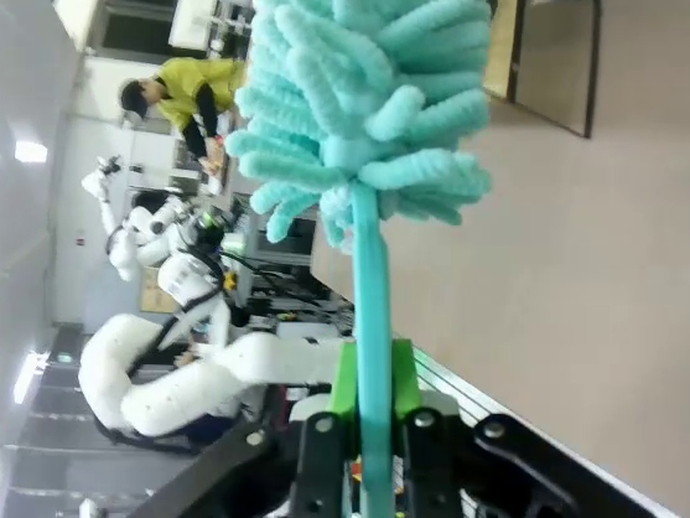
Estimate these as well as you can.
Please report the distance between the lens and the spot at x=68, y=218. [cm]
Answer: 492.3 cm
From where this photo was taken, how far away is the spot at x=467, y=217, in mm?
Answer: 670 mm
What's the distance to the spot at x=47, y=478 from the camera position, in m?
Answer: 2.652 m
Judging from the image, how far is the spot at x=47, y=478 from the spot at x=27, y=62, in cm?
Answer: 344.8 cm
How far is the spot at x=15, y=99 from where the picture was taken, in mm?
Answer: 2820 mm
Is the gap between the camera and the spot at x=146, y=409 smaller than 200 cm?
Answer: yes
